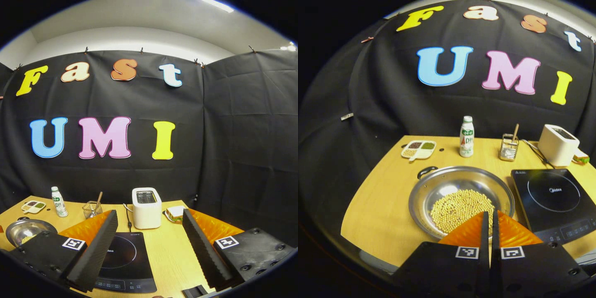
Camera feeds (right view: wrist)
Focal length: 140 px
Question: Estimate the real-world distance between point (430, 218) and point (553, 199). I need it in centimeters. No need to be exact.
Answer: 36

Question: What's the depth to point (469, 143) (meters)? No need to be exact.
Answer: 0.57

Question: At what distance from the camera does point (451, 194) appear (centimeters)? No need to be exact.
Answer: 38

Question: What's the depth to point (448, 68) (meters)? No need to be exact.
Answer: 0.67

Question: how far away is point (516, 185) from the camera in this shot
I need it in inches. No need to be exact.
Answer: 14

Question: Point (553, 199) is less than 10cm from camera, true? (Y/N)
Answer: N

